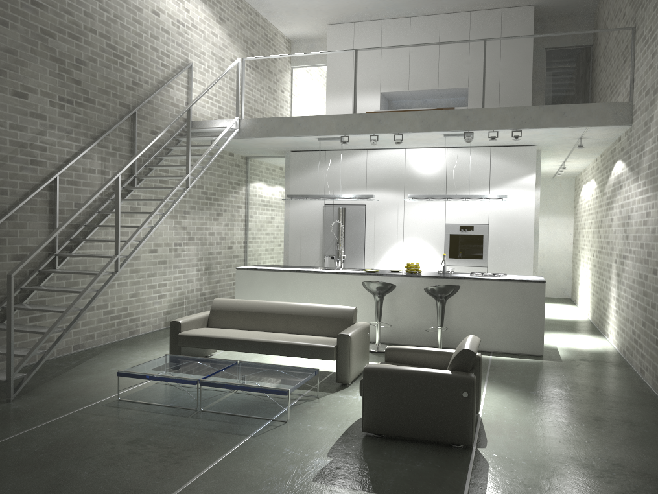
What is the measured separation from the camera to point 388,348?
5132mm

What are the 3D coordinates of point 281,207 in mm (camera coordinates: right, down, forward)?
(-922, -777, 11201)

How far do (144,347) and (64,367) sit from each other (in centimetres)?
128

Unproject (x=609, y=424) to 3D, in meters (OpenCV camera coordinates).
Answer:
(2.33, 1.48, 4.78)

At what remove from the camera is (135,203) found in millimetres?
8118

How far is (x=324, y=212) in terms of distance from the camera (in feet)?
33.5

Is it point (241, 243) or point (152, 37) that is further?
point (241, 243)

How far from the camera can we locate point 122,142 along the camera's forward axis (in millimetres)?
7814

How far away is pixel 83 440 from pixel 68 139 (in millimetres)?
4022

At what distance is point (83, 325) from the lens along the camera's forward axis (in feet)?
23.6

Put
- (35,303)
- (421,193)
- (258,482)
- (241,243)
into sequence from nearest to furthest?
1. (258,482)
2. (35,303)
3. (421,193)
4. (241,243)

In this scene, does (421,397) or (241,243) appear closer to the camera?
(421,397)

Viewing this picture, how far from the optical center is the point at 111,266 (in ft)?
25.2

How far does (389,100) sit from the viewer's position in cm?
1281

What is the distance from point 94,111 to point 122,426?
14.4ft

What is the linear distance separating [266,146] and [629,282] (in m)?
5.97

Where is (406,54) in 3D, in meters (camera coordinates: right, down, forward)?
(1.61, -3.98, 11.87)

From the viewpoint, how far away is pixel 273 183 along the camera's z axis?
11.2 metres

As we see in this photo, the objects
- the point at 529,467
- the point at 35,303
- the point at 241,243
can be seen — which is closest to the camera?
the point at 529,467

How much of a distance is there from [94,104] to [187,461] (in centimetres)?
514

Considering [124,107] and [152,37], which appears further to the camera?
[152,37]

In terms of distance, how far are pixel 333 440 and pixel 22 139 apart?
4.66 meters

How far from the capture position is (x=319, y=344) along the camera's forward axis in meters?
5.81
